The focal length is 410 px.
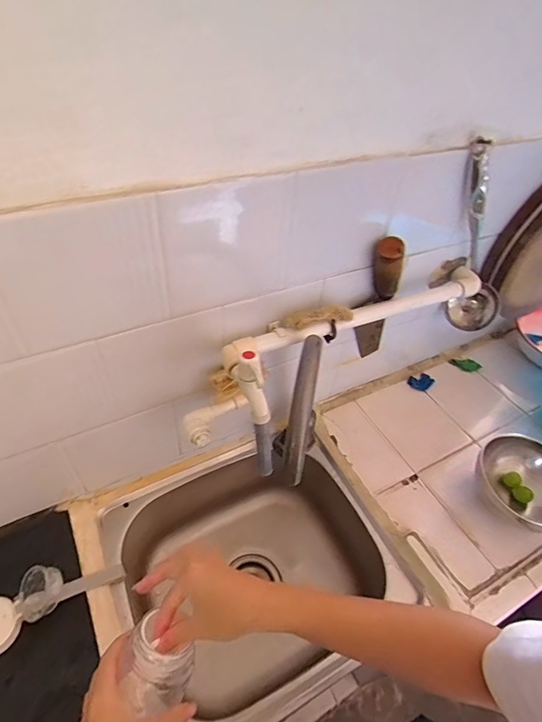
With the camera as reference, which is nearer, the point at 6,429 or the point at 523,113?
the point at 6,429

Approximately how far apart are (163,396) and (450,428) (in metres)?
0.56

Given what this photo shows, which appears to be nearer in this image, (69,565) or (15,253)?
(15,253)

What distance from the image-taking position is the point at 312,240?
2.006 ft

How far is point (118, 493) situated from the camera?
27.02 inches

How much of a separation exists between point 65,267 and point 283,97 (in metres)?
0.26

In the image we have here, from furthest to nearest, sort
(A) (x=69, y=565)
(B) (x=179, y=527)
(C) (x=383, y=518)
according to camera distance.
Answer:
1. (B) (x=179, y=527)
2. (C) (x=383, y=518)
3. (A) (x=69, y=565)

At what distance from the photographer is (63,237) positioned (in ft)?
1.24

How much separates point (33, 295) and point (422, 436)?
68.5 cm

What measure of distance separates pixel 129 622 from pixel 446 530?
0.49m

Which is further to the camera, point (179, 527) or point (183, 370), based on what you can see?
point (179, 527)

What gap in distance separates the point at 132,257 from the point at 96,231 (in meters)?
0.04

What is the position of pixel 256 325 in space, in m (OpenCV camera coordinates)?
(-0.020, -0.050, 0.569)

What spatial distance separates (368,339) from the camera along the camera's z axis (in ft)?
2.34

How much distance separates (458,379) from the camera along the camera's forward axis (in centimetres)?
89.3

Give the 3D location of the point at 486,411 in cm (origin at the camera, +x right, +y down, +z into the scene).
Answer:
(43.2, 10.1, 82.6)

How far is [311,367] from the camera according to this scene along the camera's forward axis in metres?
0.45

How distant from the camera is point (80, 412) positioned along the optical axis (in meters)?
0.54

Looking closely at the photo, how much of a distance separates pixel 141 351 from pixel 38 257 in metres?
0.16

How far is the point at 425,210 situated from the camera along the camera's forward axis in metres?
0.70

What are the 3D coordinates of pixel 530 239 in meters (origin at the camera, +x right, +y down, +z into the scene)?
(0.442, -0.208, 0.702)

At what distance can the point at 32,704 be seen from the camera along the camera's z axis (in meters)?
0.49

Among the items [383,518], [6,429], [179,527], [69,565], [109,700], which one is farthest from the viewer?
[179,527]
